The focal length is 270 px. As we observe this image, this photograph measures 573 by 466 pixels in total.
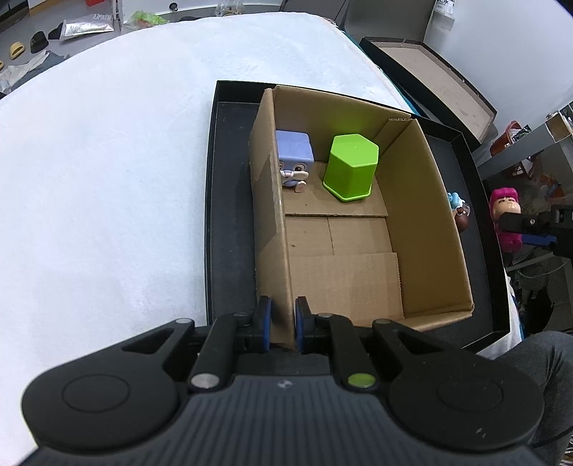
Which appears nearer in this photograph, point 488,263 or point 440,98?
point 488,263

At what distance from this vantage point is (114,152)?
0.242 metres

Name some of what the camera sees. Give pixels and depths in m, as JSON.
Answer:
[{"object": "open cardboard box", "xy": [271, 229], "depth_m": 0.166}, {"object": "upturned green hexagonal cup", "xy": [351, 165], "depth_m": 0.235}, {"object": "black tray", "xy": [229, 200], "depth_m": 0.259}, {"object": "cardboard-lined lid", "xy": [429, 75], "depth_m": 0.558}]

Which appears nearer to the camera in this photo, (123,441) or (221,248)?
(123,441)

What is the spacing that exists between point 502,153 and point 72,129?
76.5 centimetres

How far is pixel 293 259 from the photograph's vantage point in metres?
0.244

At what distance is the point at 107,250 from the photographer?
21.3cm

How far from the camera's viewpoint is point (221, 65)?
0.321 meters

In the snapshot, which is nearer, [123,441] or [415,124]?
[123,441]

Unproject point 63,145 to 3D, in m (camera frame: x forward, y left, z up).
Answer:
(0.225, 0.264, 0.112)

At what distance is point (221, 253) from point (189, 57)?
303 mm

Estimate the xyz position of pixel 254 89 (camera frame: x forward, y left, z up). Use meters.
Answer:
(0.291, 0.036, 0.184)

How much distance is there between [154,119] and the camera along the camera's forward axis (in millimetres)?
267

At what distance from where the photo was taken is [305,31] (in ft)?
1.330

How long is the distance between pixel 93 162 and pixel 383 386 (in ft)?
1.039

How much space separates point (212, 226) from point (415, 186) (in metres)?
0.202

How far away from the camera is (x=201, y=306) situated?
0.223 m

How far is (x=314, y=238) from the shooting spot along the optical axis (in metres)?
0.262
